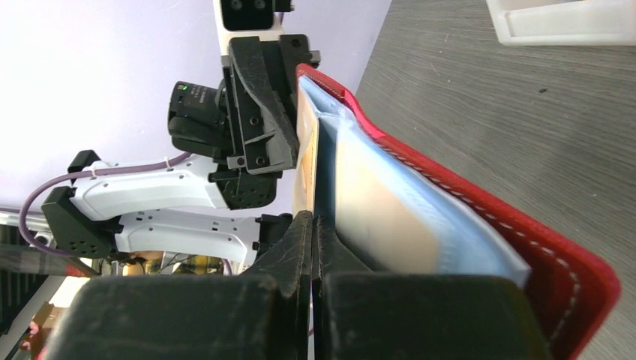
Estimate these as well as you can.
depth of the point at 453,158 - 34.8 centimetres.
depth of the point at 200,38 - 64.0 centimetres.
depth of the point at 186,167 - 38.1 centimetres.
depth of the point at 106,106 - 66.5 centimetres.
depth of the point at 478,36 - 35.3 centimetres.
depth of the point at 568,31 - 21.7 centimetres.
